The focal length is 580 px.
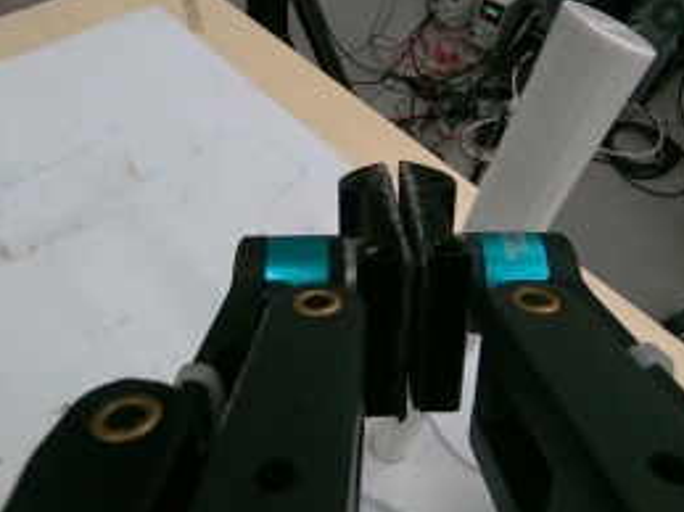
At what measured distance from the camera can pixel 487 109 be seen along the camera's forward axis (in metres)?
1.462

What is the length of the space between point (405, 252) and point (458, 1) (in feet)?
5.489

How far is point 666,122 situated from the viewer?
60.61 inches

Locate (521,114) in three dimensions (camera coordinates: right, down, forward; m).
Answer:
(0.040, -0.032, 0.127)

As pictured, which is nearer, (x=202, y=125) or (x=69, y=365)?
(x=69, y=365)

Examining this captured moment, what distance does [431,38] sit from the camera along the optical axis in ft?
5.411

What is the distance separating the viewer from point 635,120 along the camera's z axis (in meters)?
1.531

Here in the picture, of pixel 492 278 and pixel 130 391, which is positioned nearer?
pixel 130 391

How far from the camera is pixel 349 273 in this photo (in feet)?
0.294

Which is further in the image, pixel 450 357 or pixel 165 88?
pixel 165 88

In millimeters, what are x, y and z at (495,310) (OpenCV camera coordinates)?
(20, 7, 74)

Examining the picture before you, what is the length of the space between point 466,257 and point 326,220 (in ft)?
1.042

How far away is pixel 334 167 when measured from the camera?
429 millimetres

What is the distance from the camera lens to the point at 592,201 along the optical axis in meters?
1.347

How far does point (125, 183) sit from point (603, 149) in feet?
4.357

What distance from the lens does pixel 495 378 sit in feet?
0.256
